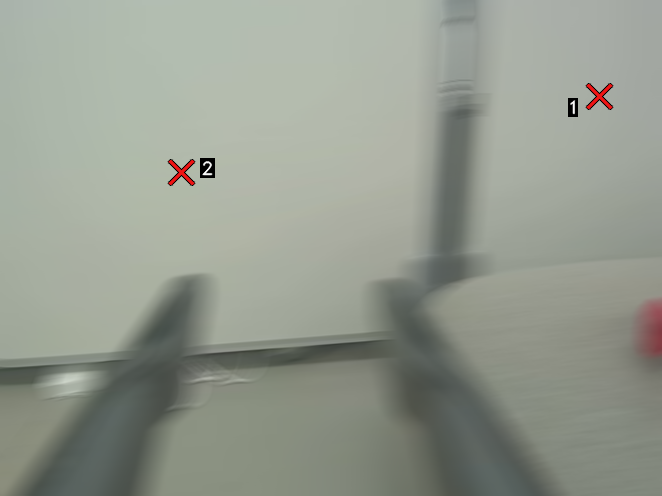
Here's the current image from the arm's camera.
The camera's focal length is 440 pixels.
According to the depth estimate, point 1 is 0.706 meters from the camera.
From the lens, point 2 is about 0.710 meters away.
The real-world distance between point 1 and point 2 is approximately 0.666 meters.
